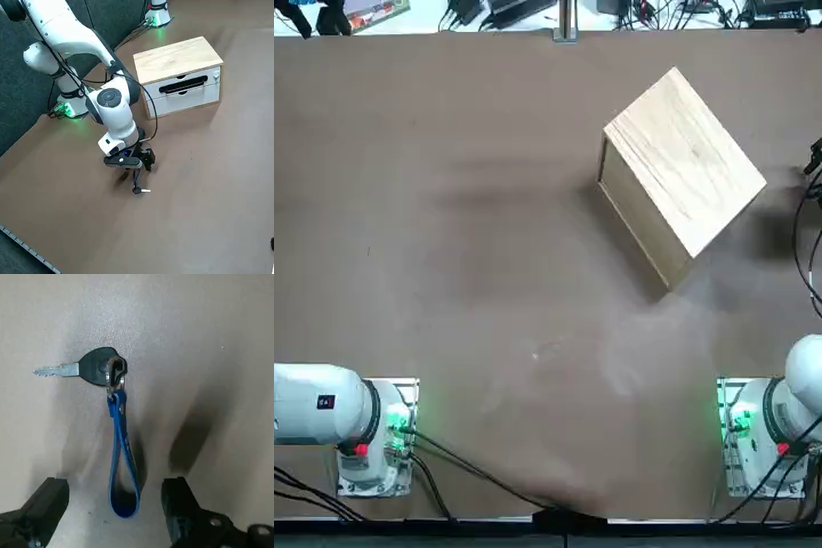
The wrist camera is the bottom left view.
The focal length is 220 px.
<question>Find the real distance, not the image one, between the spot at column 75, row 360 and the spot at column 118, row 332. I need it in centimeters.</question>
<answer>Estimated: 3.6 centimeters.</answer>
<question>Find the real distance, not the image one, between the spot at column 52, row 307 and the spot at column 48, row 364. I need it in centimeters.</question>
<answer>Estimated: 3.9 centimeters.</answer>
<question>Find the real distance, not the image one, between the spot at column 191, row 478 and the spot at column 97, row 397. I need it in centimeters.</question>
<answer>Estimated: 9.5 centimeters.</answer>
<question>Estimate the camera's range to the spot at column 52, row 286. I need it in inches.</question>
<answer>The depth is 5.8 inches.</answer>
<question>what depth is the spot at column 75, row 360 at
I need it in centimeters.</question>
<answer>Depth: 15.6 centimeters.</answer>
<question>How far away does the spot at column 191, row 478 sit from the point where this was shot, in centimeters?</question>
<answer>17.1 centimeters.</answer>
